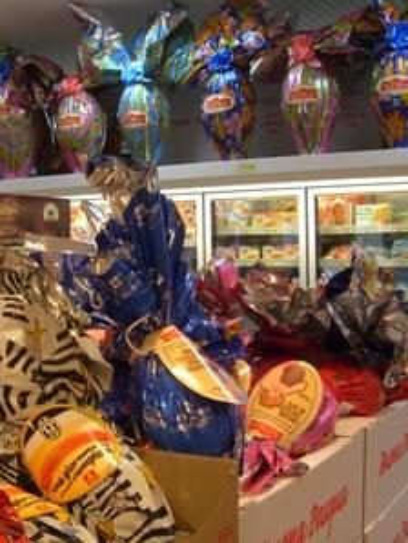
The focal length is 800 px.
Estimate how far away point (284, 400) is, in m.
1.440
